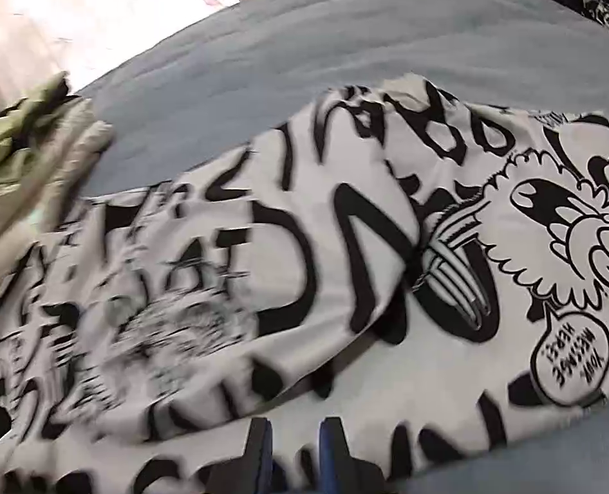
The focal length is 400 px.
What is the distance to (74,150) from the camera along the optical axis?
0.53m

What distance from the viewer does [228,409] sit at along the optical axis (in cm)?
19.3

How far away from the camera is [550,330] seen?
0.17m

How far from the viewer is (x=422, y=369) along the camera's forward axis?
0.18 m

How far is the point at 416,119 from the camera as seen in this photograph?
0.30m

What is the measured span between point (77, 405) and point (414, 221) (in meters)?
0.26

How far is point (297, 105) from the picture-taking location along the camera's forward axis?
1.390ft

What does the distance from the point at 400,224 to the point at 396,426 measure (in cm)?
11.0

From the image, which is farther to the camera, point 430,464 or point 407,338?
point 407,338

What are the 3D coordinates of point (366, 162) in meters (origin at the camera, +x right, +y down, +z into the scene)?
(0.040, -0.055, 0.250)

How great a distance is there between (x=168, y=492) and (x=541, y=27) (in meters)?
0.66

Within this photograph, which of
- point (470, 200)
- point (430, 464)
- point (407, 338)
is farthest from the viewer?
point (470, 200)

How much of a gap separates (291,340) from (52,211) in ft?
1.49

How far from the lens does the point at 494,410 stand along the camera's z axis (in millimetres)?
157

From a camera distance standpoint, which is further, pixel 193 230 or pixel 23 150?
pixel 23 150

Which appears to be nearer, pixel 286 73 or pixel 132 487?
pixel 132 487

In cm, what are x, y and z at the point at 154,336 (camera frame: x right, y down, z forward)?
(-9.7, 5.5, 23.9)

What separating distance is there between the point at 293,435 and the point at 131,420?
98 millimetres

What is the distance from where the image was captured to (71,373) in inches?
10.11

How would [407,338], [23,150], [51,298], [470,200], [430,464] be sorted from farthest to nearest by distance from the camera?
[23,150] → [51,298] → [470,200] → [407,338] → [430,464]

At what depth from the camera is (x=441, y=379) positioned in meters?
0.18

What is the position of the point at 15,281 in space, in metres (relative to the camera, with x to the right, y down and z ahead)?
(-0.334, 0.023, 0.372)

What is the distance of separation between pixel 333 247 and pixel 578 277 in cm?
14.1
